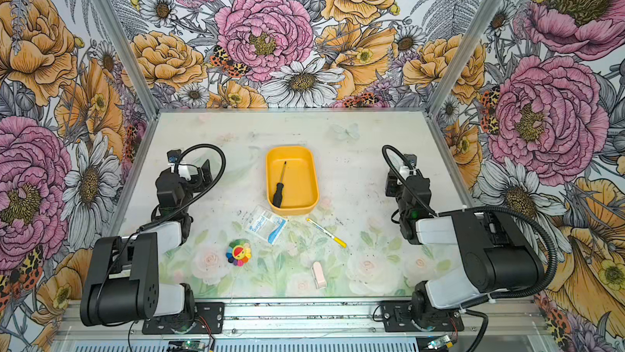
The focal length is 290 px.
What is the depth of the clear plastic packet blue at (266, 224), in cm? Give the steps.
Actual span ≈ 11.0 cm
Opposite edges: (250, 216), (281, 233)
Span in the image = sqrt((281 - 250)^2 + (233 - 216)^2) = 35 px
Distance from the camera = focal length * actual span / span in the image = 290 * 11.0 / 35 = 91.1 cm
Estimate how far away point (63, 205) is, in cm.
76.0
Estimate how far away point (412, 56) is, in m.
1.086
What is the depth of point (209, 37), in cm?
102.3
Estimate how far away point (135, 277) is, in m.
0.444
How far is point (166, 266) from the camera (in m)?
0.839
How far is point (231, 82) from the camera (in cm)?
117.4
